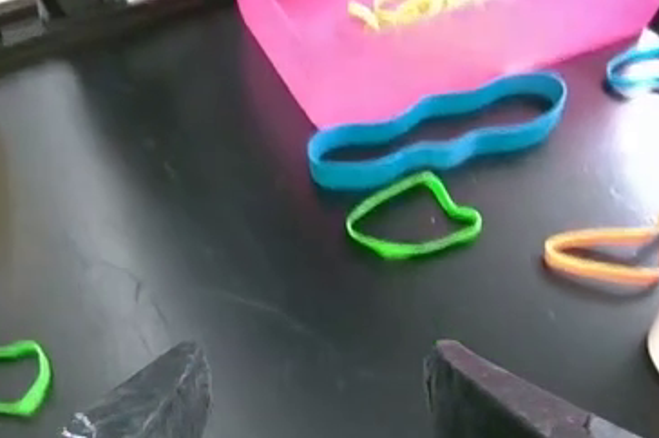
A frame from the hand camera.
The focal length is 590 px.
forward distance from fingertips along the tool axis to the pink basket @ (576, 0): 11 inches
the pink basket left-right relation to gripper: right
